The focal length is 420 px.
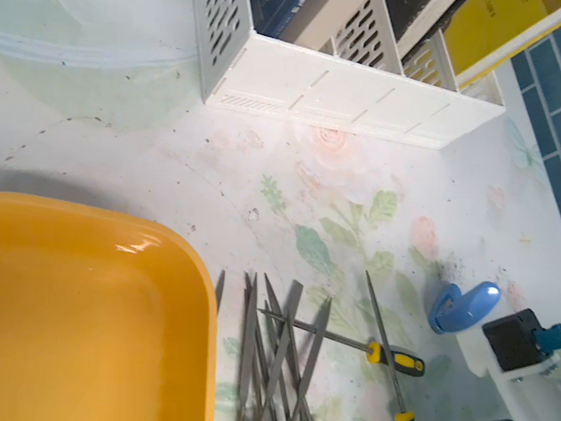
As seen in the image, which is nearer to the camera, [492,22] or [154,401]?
[154,401]

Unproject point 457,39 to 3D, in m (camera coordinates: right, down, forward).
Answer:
(0.197, -0.182, 0.500)

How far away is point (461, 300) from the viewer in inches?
17.48

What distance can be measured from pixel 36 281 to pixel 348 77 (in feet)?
0.973

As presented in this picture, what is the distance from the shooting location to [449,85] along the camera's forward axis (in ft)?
1.511

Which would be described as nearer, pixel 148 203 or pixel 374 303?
pixel 148 203

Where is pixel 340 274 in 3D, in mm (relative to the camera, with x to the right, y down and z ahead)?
(55, 58, 411)

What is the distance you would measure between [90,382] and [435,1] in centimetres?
40.9

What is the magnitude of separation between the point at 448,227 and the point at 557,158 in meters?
0.375

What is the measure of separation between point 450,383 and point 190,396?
304 mm

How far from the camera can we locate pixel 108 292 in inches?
11.21

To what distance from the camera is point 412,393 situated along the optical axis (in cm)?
41.6

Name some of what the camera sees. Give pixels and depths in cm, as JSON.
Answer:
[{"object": "held file", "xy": [375, 311], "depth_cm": 42.1}]

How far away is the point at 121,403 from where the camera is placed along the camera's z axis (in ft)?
0.882

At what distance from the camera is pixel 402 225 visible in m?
0.483

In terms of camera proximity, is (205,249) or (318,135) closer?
(205,249)

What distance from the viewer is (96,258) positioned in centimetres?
28.0

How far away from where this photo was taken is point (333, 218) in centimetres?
42.8
